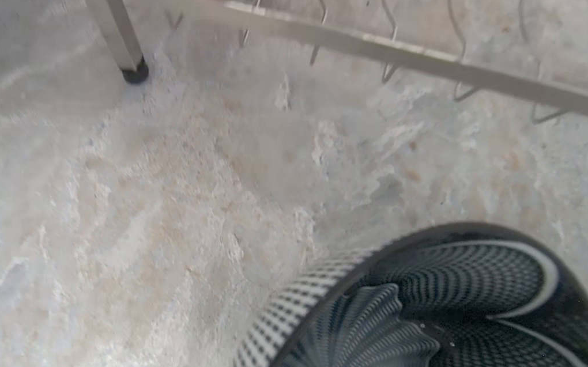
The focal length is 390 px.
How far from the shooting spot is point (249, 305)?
0.669 feet

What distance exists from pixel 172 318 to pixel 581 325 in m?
0.164

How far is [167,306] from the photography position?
0.647 ft

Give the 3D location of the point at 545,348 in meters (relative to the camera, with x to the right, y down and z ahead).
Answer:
(0.066, 0.042, 0.118)

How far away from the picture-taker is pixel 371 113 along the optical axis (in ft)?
0.801

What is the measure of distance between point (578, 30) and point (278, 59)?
18.3 cm

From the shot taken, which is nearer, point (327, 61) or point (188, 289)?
point (188, 289)

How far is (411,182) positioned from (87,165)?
187 millimetres

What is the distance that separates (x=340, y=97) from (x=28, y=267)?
0.664 ft

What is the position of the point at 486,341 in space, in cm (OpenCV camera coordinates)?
(5.4, 4.4, 12.3)

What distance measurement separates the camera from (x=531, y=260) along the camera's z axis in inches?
4.13

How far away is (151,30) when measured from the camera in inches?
9.40

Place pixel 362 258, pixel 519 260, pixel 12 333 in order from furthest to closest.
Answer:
pixel 12 333 → pixel 519 260 → pixel 362 258

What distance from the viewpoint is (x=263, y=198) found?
0.724ft

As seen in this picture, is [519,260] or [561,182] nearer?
[519,260]

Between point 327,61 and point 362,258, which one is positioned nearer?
point 362,258

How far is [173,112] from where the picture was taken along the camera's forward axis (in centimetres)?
22.7

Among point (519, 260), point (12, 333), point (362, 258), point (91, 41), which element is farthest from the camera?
point (91, 41)

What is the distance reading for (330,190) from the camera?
0.228 meters

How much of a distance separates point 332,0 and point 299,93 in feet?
0.212

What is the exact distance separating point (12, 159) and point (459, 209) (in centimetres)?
25.9

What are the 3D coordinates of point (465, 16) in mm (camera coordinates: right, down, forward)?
(102, -96, 271)

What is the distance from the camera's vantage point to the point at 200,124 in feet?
0.745
